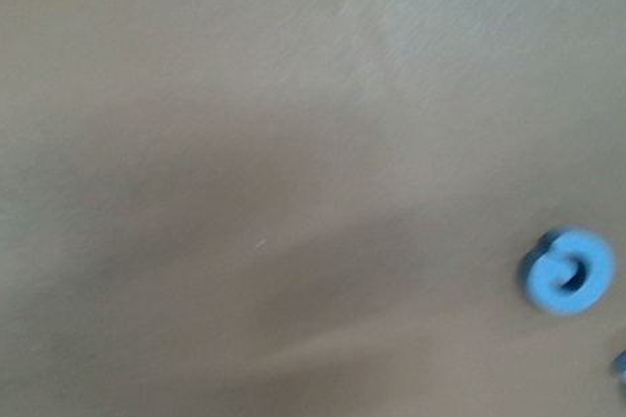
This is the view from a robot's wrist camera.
- For my lab report, what is the width of the blue foam E-shaped letter @ [568, 270]? Measure in m.
- 0.032 meters
